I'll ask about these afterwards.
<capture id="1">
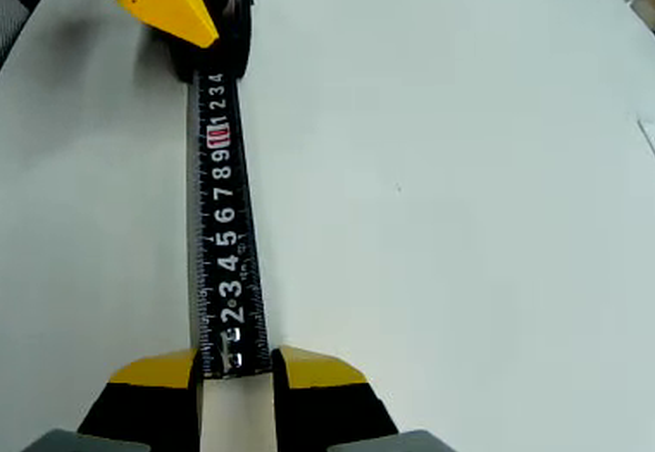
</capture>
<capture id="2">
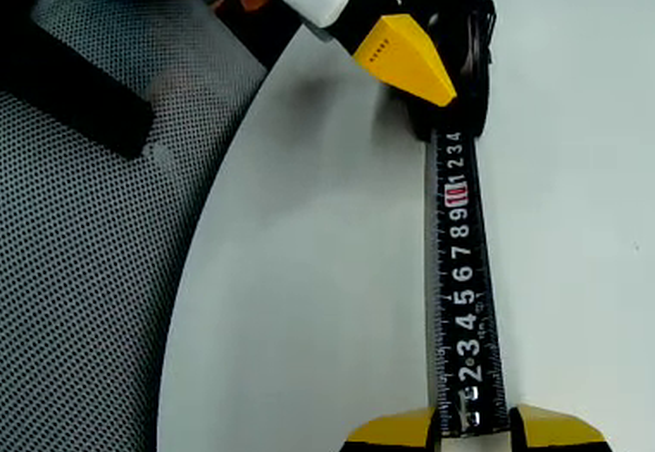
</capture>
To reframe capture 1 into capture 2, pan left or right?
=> left
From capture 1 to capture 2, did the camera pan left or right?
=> left
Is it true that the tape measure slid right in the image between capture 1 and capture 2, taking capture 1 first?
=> yes
